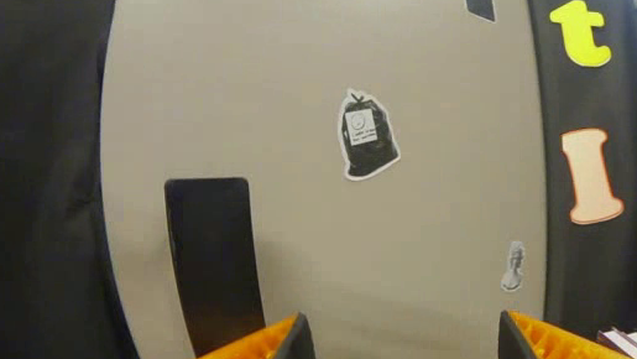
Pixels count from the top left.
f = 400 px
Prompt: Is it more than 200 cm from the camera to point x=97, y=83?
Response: no

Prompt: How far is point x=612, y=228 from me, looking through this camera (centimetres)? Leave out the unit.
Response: 98

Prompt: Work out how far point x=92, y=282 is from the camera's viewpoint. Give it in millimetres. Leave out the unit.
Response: 943

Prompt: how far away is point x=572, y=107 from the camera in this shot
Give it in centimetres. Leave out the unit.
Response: 106

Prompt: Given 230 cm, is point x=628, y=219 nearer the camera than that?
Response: yes

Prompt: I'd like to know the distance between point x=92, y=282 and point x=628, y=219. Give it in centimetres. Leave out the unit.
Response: 156

